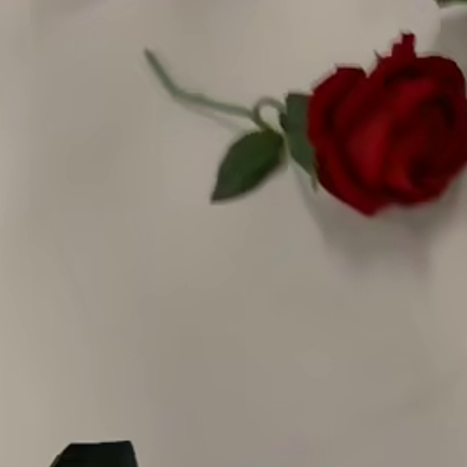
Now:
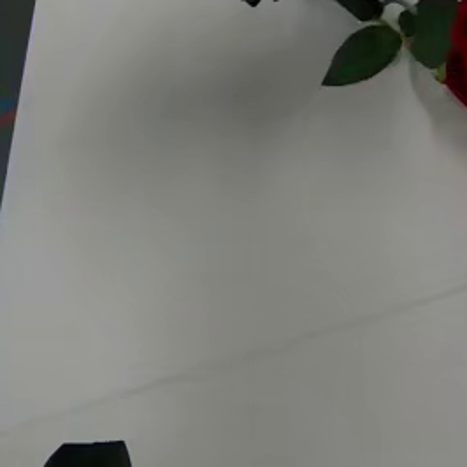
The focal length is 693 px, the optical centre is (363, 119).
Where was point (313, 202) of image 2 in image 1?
[205, 340]
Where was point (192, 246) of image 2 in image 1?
[85, 409]
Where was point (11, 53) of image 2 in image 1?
out of view
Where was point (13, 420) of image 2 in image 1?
out of view
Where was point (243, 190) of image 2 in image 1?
[134, 335]
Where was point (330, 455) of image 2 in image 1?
out of view
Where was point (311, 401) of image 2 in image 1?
out of view
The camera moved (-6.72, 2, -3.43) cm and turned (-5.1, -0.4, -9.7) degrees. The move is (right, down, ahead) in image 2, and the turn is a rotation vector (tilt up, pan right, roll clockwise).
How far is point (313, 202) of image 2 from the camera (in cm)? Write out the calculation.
In image 1: (205, 340)
Lens distortion: small
Without the rotation = (205, 340) rotated by (5.1, 0.4, 9.7) degrees = (184, 245)
Parallax in x = 184 - 313 = -129 px
Pixels from centre = 184 - 363 = -179 px
Depth = (focal length × move right - pixels from centre × move ahead) / parallax = (693 × (-6.72) - (-179) × (-3.43)) / (-129) = (-4656.96 - 613.97) / (-129) = -5270.93 / (-129) = 40.9 cm
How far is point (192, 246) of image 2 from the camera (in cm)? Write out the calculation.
In image 1: (85, 409)
Lens distortion: small
Without the rotation = (85, 409) rotated by (5.1, 0.4, 9.7) degrees = (60, 290)
Parallax in x = 60 - 192 = -132 px
Pixels from centre = 60 - 363 = -303 px
Depth = (focal length × move right - pixels from centre × move ahead) / parallax = (693 × (-6.72) - (-303) × (-3.43)) / (-132) = (-4656.96 - 1039.29) / (-132) = -5696.25 / (-132) = 43.2 cm
